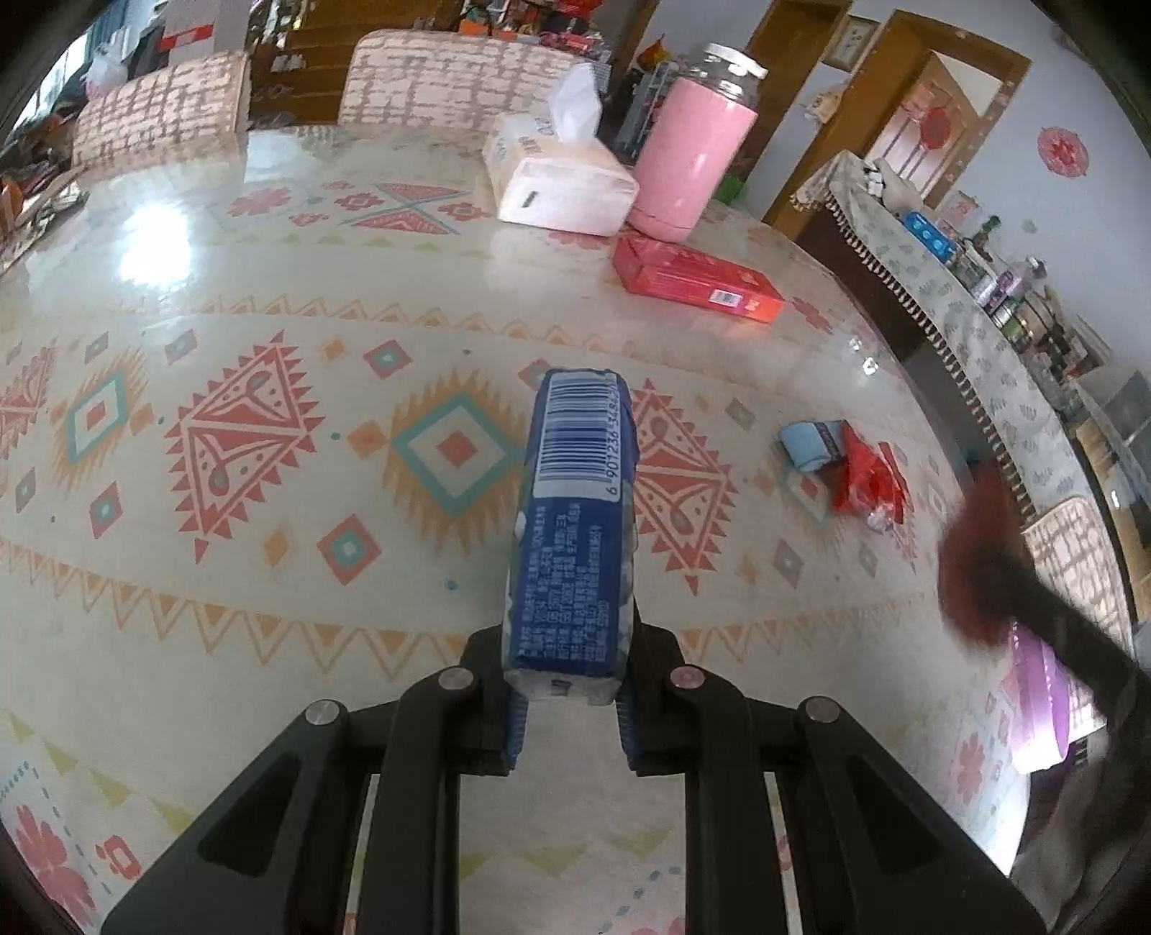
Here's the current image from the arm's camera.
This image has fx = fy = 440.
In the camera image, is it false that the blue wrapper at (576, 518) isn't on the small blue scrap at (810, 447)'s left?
Yes
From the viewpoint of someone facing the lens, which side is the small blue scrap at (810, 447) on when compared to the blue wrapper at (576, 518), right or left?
Left
